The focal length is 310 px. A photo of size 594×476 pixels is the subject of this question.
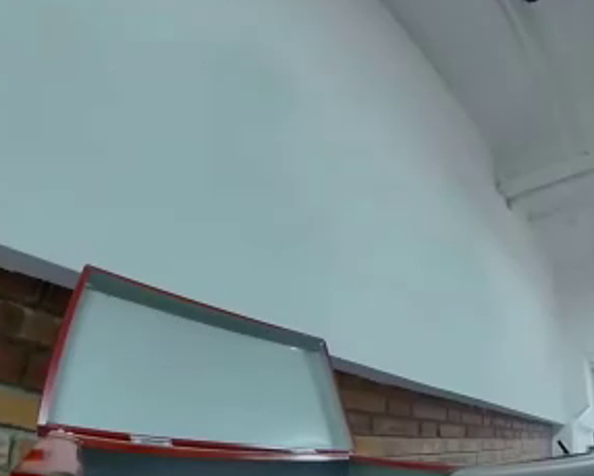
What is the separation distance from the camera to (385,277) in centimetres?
72.3

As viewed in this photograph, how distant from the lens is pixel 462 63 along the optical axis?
5.215 feet

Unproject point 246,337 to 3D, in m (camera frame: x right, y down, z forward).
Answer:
(-0.074, 0.135, 0.427)

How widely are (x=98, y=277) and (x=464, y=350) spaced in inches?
38.93

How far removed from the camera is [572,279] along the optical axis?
2537 mm

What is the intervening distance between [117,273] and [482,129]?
218.5cm

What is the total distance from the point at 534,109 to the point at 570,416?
271.6cm

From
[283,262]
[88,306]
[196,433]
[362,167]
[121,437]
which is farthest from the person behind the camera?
[362,167]

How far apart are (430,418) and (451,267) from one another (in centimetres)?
53.0

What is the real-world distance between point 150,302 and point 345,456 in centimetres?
30.5

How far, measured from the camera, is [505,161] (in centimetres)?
198.1

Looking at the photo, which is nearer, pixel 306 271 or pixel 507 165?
pixel 306 271

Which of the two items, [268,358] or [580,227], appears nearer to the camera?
[268,358]

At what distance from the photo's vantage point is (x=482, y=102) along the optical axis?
5.692ft

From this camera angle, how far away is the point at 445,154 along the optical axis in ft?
4.23

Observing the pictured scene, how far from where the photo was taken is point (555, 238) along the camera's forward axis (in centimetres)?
244.9

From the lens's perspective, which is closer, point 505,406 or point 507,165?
point 505,406

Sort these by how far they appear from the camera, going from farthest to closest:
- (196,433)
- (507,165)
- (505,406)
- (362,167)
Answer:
(507,165), (505,406), (362,167), (196,433)

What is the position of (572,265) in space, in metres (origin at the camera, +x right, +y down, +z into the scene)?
(2.901, 0.089, 2.592)

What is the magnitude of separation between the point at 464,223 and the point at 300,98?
841 millimetres

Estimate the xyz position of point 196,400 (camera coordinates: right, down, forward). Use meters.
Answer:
(-0.121, 0.172, 0.321)

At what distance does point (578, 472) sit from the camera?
76 mm

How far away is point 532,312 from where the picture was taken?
5.502 feet
